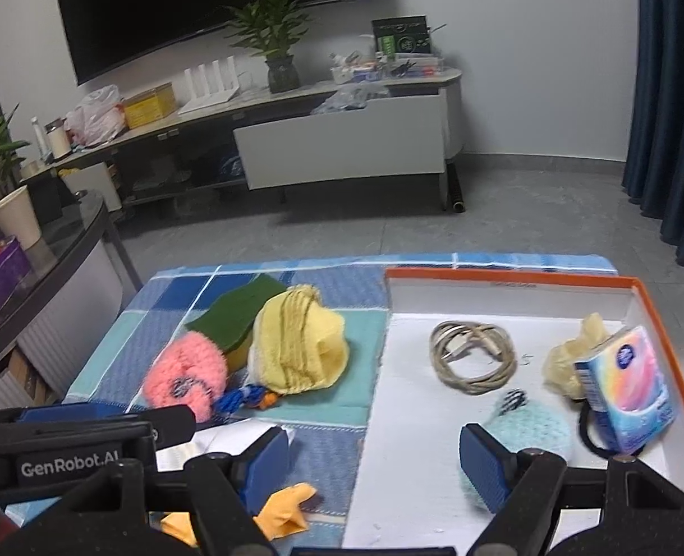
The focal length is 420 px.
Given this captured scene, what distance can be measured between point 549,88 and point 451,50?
38.5cm

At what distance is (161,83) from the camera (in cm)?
151.1

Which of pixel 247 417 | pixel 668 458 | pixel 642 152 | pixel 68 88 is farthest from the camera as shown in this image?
pixel 68 88

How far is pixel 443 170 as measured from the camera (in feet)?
3.72

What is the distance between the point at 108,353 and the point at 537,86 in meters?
1.54

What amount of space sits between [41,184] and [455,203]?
1.15m

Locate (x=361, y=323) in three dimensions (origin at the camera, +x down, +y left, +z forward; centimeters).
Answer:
(4.1, -1.7, 37.7)

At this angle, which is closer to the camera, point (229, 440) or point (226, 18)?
point (229, 440)

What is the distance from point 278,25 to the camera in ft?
3.79

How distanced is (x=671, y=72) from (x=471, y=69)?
2.335 feet

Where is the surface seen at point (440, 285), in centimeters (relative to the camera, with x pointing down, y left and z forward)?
(0.6, -8.3, 34.9)

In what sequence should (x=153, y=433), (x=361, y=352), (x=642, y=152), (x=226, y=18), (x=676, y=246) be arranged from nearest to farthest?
(x=153, y=433)
(x=361, y=352)
(x=676, y=246)
(x=642, y=152)
(x=226, y=18)

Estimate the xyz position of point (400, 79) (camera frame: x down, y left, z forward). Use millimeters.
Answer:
(-590, -158, 1128)

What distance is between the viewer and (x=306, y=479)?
0.844 ft

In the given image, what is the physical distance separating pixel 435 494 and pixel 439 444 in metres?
0.04

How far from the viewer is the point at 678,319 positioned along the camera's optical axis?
2.527 feet

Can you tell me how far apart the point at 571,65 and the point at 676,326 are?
3.318 feet

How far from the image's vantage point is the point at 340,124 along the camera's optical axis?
110.7 cm

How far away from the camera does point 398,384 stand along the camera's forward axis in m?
0.31

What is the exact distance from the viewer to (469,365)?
1.016 ft

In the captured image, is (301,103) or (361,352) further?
(301,103)

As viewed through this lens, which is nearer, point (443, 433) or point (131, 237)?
point (443, 433)

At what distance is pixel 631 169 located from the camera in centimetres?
121.5
